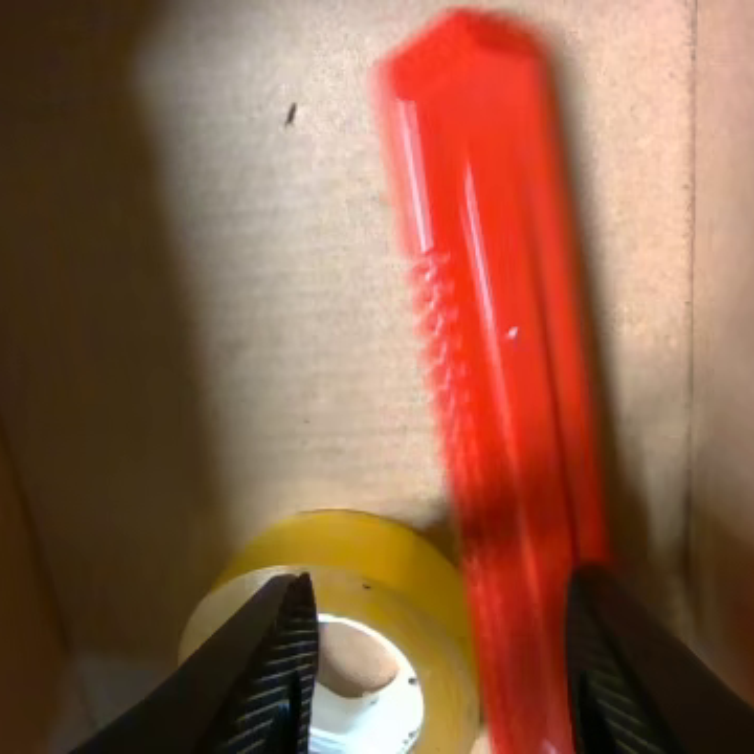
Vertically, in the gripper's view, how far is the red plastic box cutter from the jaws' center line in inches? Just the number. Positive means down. -2.7
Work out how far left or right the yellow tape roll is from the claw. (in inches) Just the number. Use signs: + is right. -0.3
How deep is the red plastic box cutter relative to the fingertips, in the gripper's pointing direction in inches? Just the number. 1.3
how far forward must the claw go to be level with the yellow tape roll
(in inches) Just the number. 0.7
